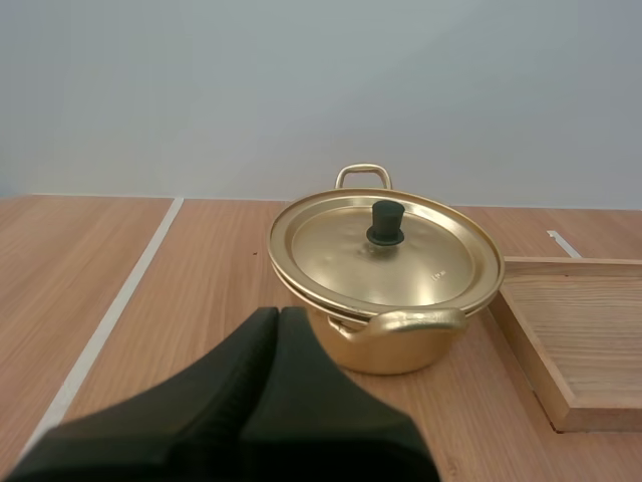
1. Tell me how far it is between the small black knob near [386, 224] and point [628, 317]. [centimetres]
roughly 23.3 centimetres
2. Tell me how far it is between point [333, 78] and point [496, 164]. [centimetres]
roughly 22.6 centimetres
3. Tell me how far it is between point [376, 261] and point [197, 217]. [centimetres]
roughly 26.6 centimetres
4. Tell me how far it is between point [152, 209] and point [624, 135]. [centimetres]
roughly 57.2 centimetres
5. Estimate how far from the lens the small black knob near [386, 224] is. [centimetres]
Around 26.9 centimetres.
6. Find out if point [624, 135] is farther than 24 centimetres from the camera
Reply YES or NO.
YES.
